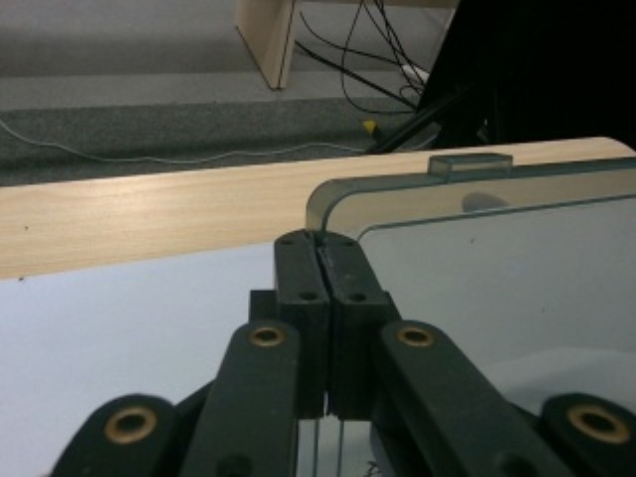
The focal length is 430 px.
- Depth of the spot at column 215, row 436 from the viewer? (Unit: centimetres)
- 5.1 centimetres
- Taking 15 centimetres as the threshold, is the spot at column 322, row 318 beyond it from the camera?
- no
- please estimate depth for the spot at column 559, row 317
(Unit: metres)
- 0.201 metres
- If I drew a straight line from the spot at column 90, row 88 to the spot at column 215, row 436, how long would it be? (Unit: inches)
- 65.2 inches
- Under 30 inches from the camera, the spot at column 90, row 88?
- no
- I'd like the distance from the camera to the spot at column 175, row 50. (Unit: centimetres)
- 170.0 centimetres
